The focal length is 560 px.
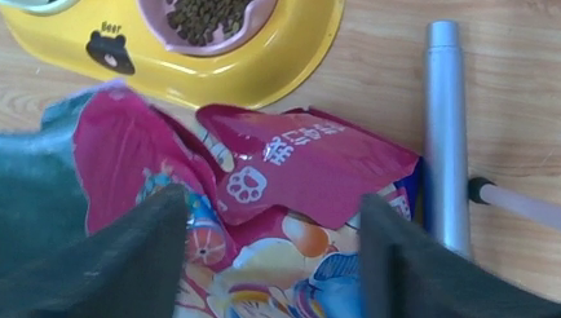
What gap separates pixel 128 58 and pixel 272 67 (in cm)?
12.9

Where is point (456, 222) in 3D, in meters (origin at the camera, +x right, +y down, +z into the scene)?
(0.129, 0.046, 0.404)

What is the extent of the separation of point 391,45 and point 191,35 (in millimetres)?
168

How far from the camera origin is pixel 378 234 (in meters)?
0.117

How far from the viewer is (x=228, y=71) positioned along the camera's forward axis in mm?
451

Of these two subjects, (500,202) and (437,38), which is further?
(437,38)

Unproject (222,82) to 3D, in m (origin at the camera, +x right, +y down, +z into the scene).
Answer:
(-0.047, -0.064, 0.459)

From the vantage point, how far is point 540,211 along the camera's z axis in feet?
1.058

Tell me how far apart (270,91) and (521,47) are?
20.3cm

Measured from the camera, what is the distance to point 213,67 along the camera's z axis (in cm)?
45.2

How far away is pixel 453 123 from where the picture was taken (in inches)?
16.05

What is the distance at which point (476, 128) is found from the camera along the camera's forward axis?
1.406 ft

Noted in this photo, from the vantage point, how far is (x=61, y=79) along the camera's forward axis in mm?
553

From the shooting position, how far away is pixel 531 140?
0.416m

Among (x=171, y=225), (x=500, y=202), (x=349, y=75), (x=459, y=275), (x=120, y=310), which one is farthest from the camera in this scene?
(x=349, y=75)

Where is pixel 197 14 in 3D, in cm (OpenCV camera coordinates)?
(-7.1, -12.3, 46.7)

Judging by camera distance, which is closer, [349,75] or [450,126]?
[450,126]

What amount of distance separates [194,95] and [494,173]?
10.08 inches

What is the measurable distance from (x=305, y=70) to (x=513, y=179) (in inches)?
7.37

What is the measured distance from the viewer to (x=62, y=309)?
0.262 ft

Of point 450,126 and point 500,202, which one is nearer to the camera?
point 500,202

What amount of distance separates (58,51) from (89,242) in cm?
46.9

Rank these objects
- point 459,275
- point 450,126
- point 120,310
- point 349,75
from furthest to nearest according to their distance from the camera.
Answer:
point 349,75
point 450,126
point 120,310
point 459,275
